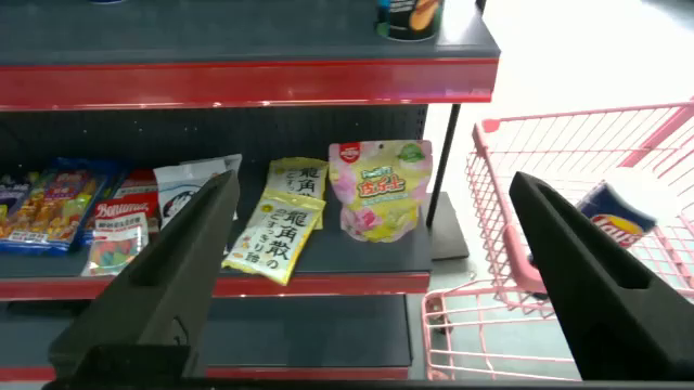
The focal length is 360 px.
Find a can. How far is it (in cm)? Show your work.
Pixel: (408, 22)
Endpoints: (377, 20), (439, 20)
Size in the image = 439 - 377 = 62 px
Real size: about 5.7 cm
Distance = focal length * real size / size in the image = 360 * 5.7 / 62 = 33.1 cm
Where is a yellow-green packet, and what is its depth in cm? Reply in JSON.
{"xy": [268, 245], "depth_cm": 65.2}
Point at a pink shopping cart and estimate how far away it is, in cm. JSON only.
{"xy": [492, 332], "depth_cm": 104.1}
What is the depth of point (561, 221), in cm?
9.3
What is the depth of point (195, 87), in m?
0.330
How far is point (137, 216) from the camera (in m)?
0.679
